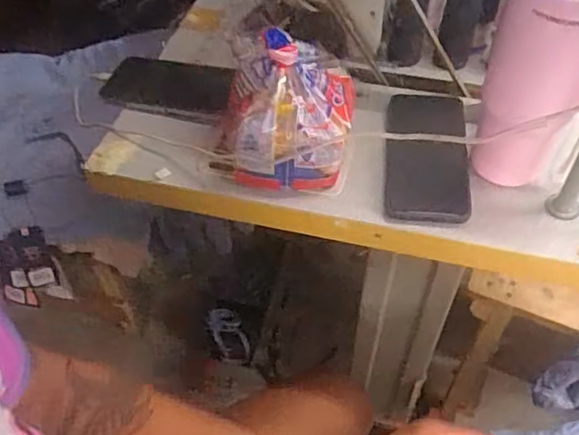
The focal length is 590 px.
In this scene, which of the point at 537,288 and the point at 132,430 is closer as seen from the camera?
the point at 132,430

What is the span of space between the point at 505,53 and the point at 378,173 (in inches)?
12.83

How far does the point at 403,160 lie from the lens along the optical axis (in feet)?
2.494

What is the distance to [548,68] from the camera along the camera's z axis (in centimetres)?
46.9

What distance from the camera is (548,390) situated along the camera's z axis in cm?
83.7

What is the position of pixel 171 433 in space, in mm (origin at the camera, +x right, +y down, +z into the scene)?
(-84, 154, 428)

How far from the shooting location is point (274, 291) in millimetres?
1287

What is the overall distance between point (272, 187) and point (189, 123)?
134 millimetres

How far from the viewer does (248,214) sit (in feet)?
1.930

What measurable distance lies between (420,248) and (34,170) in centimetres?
58.0

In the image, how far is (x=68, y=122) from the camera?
903 millimetres

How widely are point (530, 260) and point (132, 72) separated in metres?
0.467

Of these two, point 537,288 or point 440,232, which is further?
point 537,288

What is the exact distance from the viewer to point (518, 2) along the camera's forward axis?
44.4 cm

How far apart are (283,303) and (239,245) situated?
0.159m

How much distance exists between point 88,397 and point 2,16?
0.866 m

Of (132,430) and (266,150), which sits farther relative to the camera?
(266,150)

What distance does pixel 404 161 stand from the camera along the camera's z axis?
2.497 ft

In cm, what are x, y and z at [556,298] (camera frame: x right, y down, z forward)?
(37.0, 11.2, 82.1)

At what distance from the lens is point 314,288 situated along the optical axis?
1.318m

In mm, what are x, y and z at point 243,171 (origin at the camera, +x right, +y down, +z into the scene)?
(-44, -44, 567)

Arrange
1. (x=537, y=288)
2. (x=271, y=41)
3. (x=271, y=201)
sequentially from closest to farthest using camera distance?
(x=271, y=41) → (x=271, y=201) → (x=537, y=288)

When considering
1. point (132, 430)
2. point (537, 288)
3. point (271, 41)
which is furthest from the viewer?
point (537, 288)
